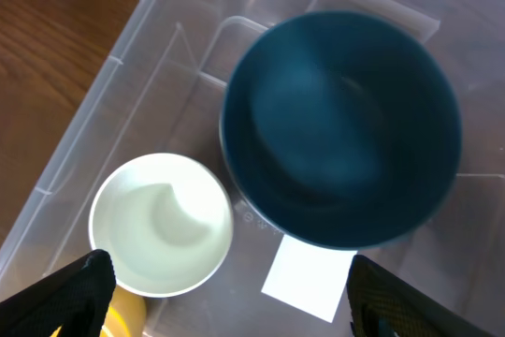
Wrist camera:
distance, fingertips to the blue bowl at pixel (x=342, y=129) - 22 centimetres.
